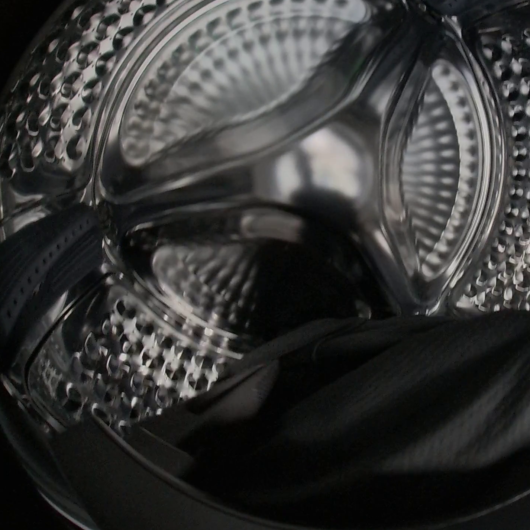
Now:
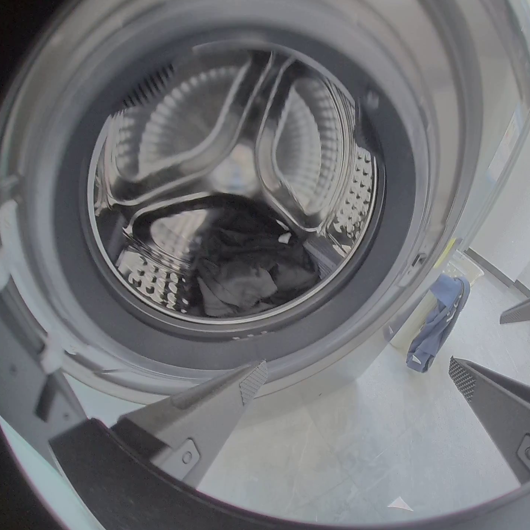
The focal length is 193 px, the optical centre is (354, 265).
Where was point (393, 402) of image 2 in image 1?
out of view
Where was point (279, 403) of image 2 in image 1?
out of view
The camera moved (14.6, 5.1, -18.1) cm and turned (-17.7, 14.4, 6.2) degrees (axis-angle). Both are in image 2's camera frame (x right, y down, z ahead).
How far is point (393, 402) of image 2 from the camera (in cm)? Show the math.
In image 1: out of view, so can't triangulate
Estimated depth ≈ 51.1 cm
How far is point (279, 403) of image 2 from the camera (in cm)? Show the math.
In image 1: out of view, so can't triangulate
Estimated depth ≈ 31.3 cm
